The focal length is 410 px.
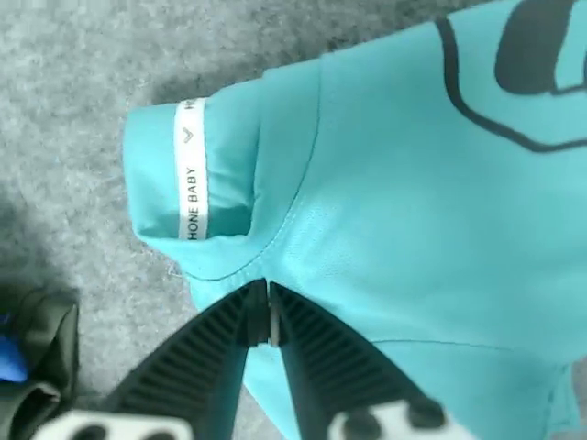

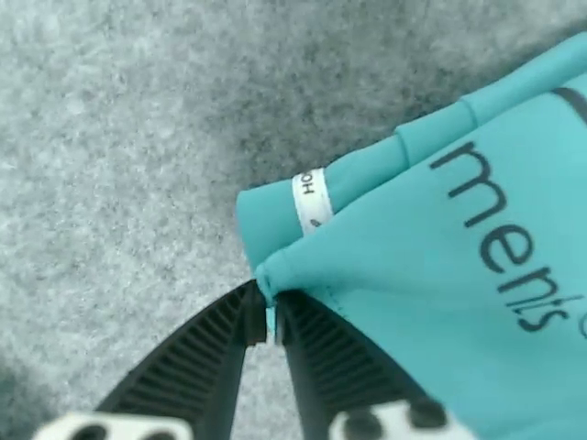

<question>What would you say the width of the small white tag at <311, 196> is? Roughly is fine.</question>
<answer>10 mm.</answer>
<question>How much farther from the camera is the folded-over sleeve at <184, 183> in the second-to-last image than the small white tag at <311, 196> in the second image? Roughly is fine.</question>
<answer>22 mm.</answer>
